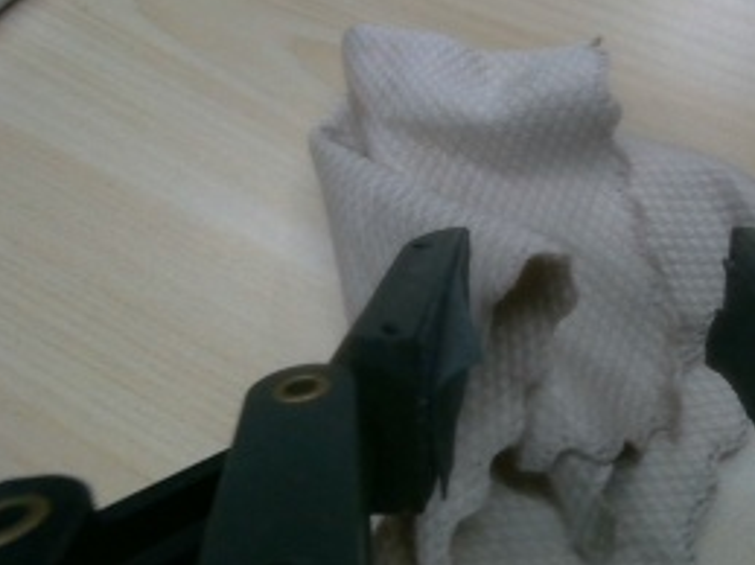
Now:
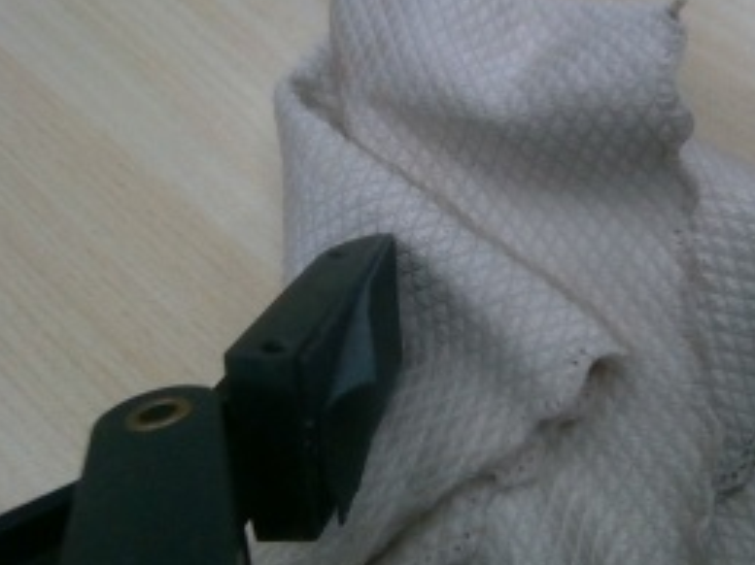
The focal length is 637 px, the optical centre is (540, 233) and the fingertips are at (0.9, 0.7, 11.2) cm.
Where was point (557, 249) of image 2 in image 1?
[536, 213]
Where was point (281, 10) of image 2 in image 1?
[286, 89]
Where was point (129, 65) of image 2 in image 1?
[172, 148]
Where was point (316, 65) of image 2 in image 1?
[337, 117]
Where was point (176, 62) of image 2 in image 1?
[210, 140]
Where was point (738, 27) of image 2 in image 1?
[638, 53]
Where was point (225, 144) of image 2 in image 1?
[266, 194]
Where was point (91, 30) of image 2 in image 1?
[132, 126]
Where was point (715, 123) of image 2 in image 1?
[633, 122]
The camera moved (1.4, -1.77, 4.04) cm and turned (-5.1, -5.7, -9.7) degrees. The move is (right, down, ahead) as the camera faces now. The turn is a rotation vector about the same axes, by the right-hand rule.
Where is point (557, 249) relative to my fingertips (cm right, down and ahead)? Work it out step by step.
Match in image 1: (536, 213)
Lens distortion: small
Without the rotation = (536, 213) rotated by (5.1, 5.7, 9.7) degrees = (608, 161)
Parallax in y = 161 - 249 = -88 px
Pixels from centre = 161 - 233 = -72 px
Depth = (focal length * move down - pixels from centre * move ahead) / parallax = (637 * (-1.77) - (-72) * 4.04) / (-88) = (-1127.49 - (-290.88)) / (-88) = -836.61 / (-88) = 9.5 cm
Right of the camera = (x - centre x) * depth / focal length = (557 - 540) * 9.5 / 637 = 0.3 cm
Down from the camera = (y - centre y) * depth / focal length = (249 - 233) * 9.5 / 637 = 0.2 cm
From the fingertips = (right, down, depth) - fingertips = (0.3, 0.2, 9.5) - (0.9, 0.7, 11.2) = (-0.6, -0.5, -1.7) cm
Is that point where the fingertips would close? yes
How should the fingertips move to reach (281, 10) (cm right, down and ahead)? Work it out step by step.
Match in image 1: (286, 89)
Lens distortion: small
Without the rotation = (286, 89) rotated by (5.1, 5.7, 9.7) degrees = (383, -2)
Parallax in x = 383 - 281 = 102 px
Pixels from centre = 383 - 540 = -157 px
Depth = (focal length * move right - pixels from centre * move ahead) / parallax = (637 * 1.4 - (-157) * 4.04) / 102 = (891.8 - (-634.28)) / 102 = 1526.08 / 102 = 15.0 cm
Right of the camera = (x - centre x) * depth / focal length = (281 - 540) * 15.0 / 637 = -6.1 cm
Down from the camera = (y - centre y) * depth / focal length = (10 - 233) * 15.0 / 637 = -5.3 cm
From the fingertips = (right, down, depth) - fingertips = (-6.1, -5.3, 15.0) - (0.9, 0.7, 11.2) = (-7.0, -6.0, 3.8) cm
Is that point where the fingertips would close? no
